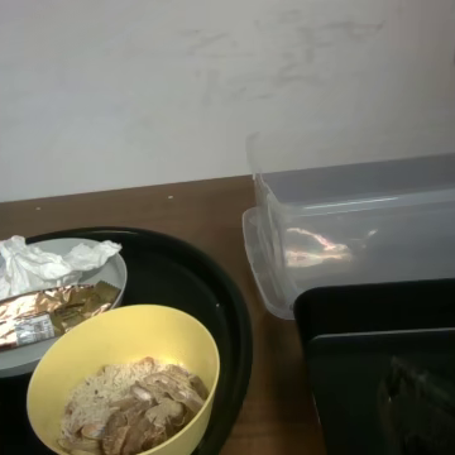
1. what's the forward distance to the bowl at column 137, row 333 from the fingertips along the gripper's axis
16.9 cm
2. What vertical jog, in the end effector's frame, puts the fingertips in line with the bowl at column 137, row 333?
12.4 cm down
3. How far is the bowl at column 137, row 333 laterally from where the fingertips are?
3.4 cm left
